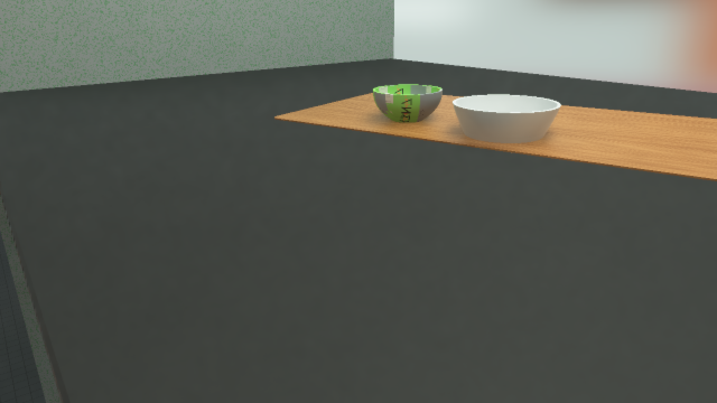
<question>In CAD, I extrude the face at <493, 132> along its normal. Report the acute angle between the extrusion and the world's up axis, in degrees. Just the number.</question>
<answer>65</answer>
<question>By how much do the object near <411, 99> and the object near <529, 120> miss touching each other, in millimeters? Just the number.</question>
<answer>31</answer>
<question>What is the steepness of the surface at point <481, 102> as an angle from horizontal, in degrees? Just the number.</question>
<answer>69</answer>
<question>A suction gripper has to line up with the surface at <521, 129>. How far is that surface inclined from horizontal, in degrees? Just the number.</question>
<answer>66</answer>
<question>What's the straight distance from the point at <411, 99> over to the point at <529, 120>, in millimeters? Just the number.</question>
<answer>144</answer>
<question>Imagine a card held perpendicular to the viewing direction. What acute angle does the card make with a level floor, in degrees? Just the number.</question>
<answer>70</answer>
